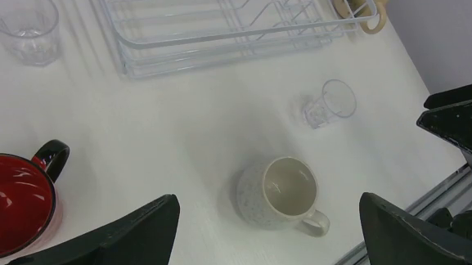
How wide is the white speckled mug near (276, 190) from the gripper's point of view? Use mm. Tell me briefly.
Around 101 mm across.

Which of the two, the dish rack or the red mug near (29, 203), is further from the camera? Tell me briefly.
The dish rack is further away.

